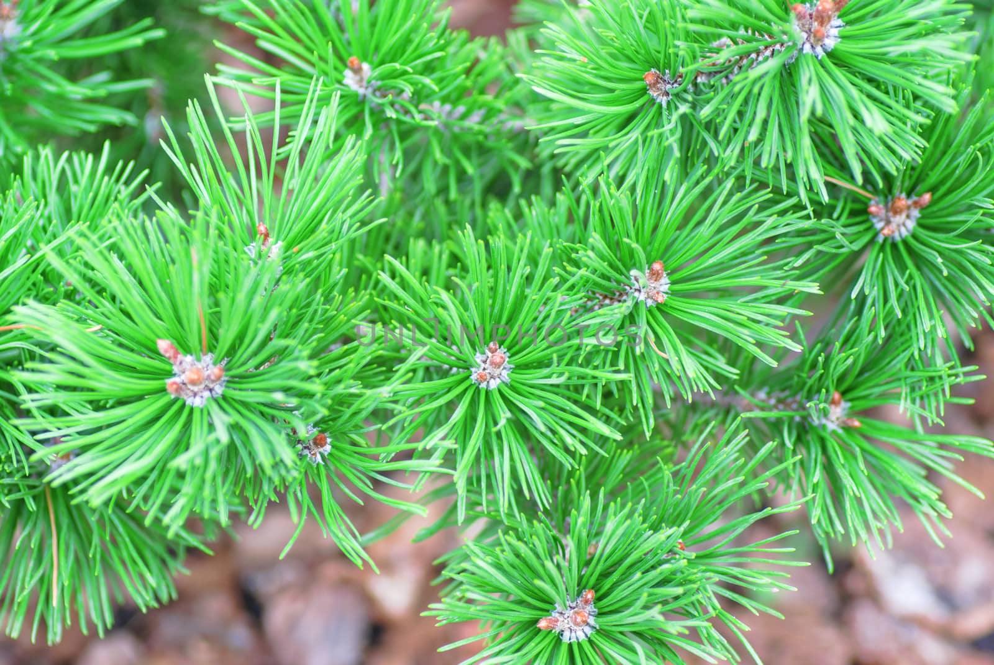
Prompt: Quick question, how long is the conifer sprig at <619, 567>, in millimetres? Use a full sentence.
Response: The maximum extent of the conifer sprig at <619, 567> is roughly 100 mm.

